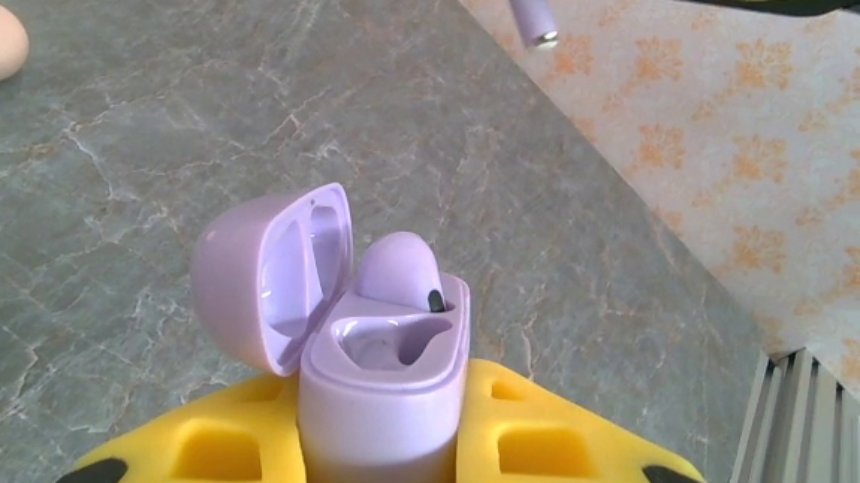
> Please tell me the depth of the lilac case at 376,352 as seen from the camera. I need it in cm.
About 7.8 centimetres
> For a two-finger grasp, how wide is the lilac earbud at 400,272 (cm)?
About 1.2 centimetres
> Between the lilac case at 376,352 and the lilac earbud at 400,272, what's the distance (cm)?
About 1.3 centimetres
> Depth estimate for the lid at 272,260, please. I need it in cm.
About 7.6 centimetres
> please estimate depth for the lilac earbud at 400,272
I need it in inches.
About 3.4 inches
